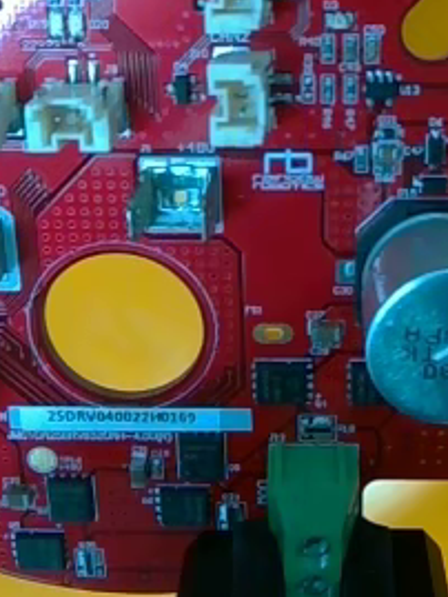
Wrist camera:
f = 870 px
I want to know how far the spot at (x=109, y=56) is from the spot at (x=43, y=482). Report lengths in m. Return JSON.
Answer: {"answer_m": 0.057}
I want to know how far the spot at (x=151, y=542) is from the spot at (x=60, y=451). Report lengths in m. Return JSON.
Answer: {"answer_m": 0.018}
I want to know how far the spot at (x=129, y=515) is from the spot at (x=98, y=54). Report lengths in m. Return JSON.
Answer: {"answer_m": 0.060}
How far into the scene is the spot at (x=43, y=482), counting from the camera, in m? Return JSON.
Answer: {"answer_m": 0.120}
What's the z-distance of the spot at (x=98, y=54) from the camera, in m? Return JSON.
Answer: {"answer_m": 0.093}
Give me the depth of the spot at (x=129, y=515). Report lengths in m. Return JSON.
Answer: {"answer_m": 0.121}
Tell me how far into the scene the spot at (x=60, y=451) sits, measured from the camera. Report lengths in m. Return JSON.
Answer: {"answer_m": 0.117}
Where along the depth axis is the spot at (x=151, y=542), counting from the camera, in m? Return JSON.
Answer: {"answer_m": 0.122}
